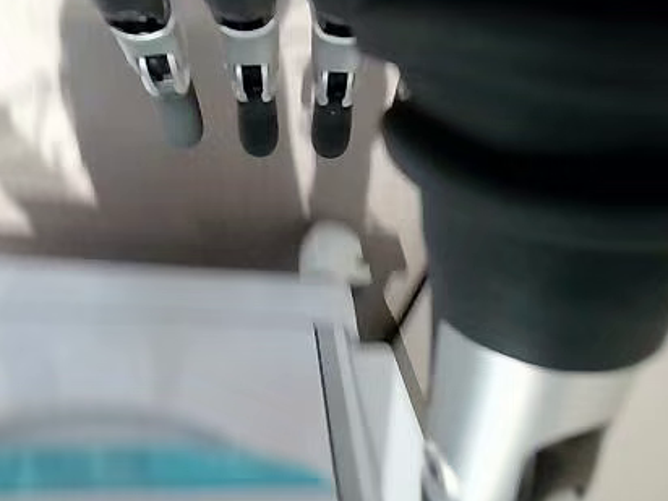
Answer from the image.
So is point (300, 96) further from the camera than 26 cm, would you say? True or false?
true
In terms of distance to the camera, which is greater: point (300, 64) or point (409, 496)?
point (300, 64)
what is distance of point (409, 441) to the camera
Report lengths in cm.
48.5
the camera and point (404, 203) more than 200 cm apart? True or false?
false
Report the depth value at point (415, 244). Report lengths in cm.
77.4
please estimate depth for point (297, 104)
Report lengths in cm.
64.3
